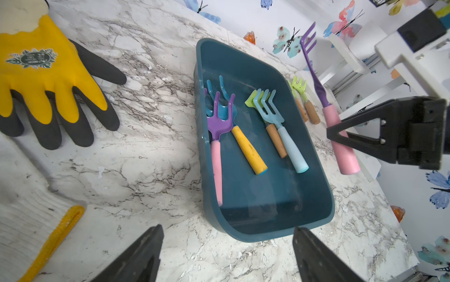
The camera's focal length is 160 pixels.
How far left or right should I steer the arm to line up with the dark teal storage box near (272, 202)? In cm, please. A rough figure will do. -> 9 cm to the right
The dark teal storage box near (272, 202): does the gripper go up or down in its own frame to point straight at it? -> down
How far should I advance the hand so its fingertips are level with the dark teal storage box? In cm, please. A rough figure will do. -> 16 cm
